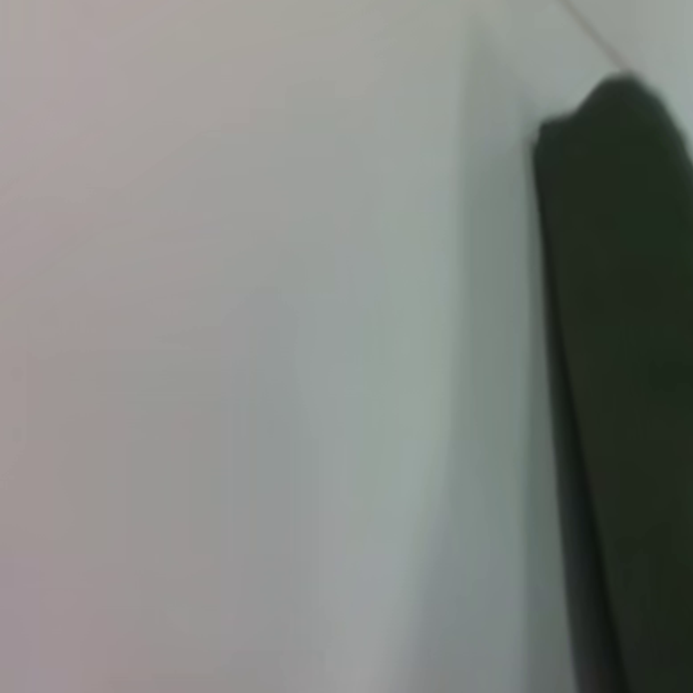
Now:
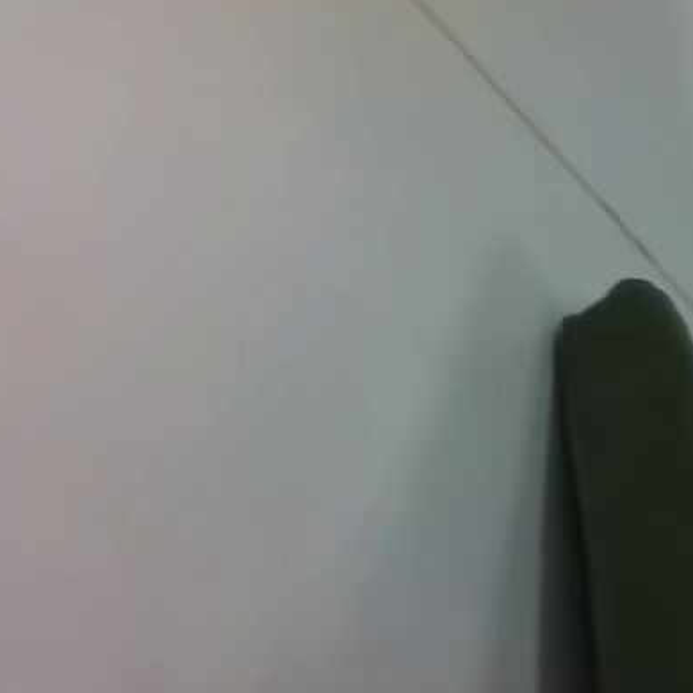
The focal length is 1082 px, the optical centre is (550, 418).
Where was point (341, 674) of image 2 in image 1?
out of view
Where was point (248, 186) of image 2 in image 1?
out of view
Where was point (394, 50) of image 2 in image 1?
out of view
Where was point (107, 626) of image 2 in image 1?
out of view
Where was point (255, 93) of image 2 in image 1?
out of view
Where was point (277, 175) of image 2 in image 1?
out of view
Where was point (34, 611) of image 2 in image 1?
out of view
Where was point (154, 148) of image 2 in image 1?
out of view
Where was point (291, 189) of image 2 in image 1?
out of view
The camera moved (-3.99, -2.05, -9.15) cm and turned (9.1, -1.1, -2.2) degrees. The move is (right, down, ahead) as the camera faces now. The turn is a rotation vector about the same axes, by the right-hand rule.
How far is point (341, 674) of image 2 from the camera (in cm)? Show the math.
Same point in image 1: out of view, so can't triangulate
Depth ≈ 19.5 cm
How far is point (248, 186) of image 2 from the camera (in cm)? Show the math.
Same point in image 1: out of view, so can't triangulate
Depth ≈ 22.9 cm
